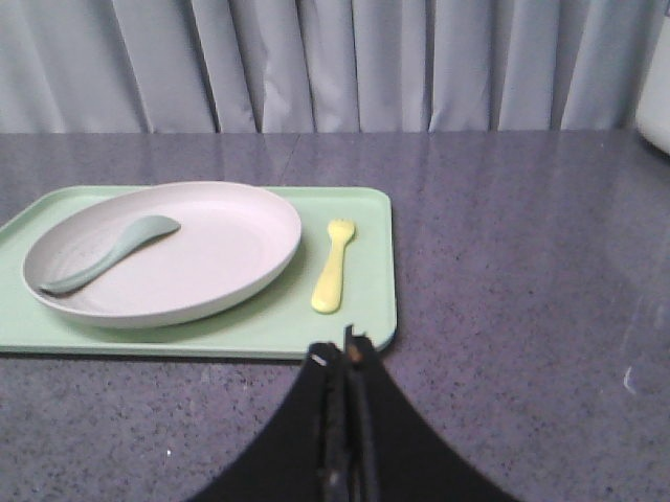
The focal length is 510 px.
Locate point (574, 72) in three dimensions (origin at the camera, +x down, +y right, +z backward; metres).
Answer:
(-0.231, 0.337, -0.722)

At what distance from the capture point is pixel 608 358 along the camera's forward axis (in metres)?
0.346

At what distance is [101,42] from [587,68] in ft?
2.253

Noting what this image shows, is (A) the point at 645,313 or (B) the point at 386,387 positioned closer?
(B) the point at 386,387

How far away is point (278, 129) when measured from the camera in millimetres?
798

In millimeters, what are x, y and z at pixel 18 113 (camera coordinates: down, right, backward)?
(-198, -493, -818)

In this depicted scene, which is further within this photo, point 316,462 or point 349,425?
point 349,425

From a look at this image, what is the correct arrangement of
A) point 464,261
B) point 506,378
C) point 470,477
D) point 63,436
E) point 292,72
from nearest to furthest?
1. point 470,477
2. point 63,436
3. point 506,378
4. point 464,261
5. point 292,72

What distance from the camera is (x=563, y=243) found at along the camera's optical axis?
0.476 metres

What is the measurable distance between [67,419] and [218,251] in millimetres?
192

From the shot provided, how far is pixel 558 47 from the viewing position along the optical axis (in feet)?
2.359

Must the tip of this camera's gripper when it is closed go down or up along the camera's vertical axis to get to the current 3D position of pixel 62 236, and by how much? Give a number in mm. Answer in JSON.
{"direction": "up", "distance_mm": 34}

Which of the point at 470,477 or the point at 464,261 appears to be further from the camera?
the point at 464,261

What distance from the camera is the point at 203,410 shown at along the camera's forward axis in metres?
0.317

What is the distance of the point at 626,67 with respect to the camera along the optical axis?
2.337 feet

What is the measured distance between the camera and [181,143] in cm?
76.0

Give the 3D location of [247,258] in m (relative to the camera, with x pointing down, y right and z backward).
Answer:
(0.018, -0.075, -0.457)

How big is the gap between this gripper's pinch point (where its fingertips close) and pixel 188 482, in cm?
20.1

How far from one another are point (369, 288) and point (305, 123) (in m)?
0.440

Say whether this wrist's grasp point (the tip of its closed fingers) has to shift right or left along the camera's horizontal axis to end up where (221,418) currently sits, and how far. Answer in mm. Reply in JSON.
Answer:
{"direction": "left", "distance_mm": 69}

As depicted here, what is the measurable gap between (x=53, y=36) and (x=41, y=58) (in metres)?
0.041

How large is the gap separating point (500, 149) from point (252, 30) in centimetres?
38.6

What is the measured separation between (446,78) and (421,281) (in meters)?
0.423

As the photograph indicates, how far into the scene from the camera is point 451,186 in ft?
1.948

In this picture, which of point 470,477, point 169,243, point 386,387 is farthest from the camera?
point 169,243

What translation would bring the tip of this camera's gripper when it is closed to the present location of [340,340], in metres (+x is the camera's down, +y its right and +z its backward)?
(0.040, 0.003, -0.250)

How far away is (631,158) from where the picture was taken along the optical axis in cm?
65.2
